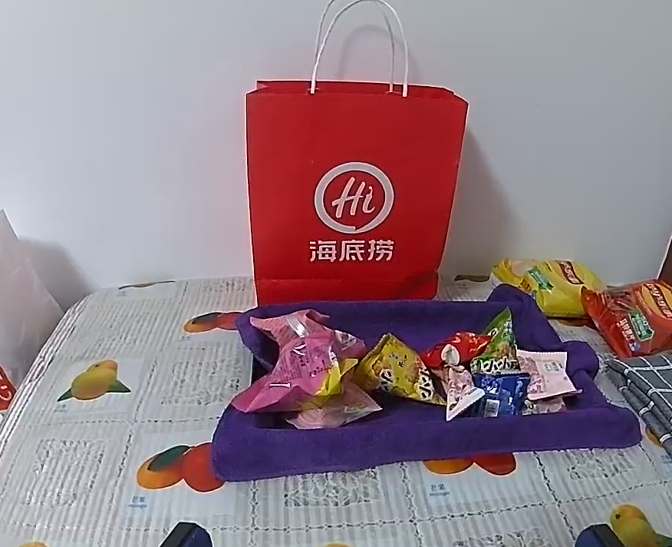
From the lens, the surface at column 256, row 245 is about 53.8 cm away.
The surface at column 438, row 505 sits 32.3 cm from the camera.
Looking through the camera, the surface at column 462, row 57 is about 55.8 cm away.
